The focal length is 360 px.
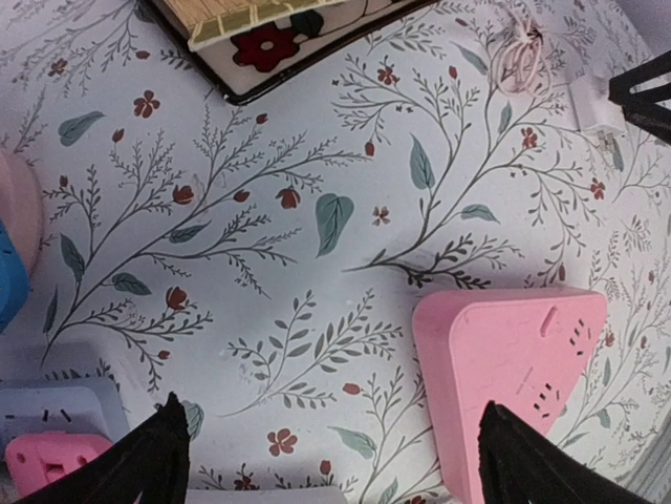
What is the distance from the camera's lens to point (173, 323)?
0.549ft

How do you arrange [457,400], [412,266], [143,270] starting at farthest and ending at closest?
[412,266] > [143,270] > [457,400]

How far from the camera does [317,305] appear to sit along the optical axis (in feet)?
0.590

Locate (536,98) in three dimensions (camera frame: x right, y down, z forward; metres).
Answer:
(0.149, -0.109, 0.217)

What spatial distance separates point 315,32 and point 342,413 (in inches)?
8.26

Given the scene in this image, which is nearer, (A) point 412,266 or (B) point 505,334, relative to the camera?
(B) point 505,334

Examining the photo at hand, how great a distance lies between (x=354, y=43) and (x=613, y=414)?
1.124 ft

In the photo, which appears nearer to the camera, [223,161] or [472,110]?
[223,161]

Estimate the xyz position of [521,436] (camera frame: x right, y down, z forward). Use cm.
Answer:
(4.6, 4.6, 7.1)

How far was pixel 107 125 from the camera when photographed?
168mm

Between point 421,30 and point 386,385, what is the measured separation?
223 mm

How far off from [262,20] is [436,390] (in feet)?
0.636

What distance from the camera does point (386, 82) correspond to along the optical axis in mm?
197

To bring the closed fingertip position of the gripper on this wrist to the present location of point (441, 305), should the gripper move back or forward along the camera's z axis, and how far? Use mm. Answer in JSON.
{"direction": "forward", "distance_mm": 56}

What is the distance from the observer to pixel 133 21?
0.175 m

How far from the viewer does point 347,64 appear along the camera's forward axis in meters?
0.194

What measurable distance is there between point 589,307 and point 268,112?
214 mm

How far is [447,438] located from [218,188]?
6.91 inches

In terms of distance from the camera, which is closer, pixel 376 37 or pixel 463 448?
pixel 463 448

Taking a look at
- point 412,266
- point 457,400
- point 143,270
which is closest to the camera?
point 457,400

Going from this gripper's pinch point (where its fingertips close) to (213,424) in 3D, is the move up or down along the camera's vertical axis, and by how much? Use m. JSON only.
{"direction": "down", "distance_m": 0.041}

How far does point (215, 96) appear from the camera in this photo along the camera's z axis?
18.0 centimetres

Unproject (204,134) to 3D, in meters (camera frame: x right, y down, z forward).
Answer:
(-0.069, -0.060, 0.177)

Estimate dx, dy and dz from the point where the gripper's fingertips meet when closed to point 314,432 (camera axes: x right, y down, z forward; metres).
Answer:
(-0.010, 0.047, 0.080)

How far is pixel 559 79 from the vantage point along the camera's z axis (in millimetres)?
224

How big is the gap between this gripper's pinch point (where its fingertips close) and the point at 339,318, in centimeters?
8.9

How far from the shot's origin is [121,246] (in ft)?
0.543
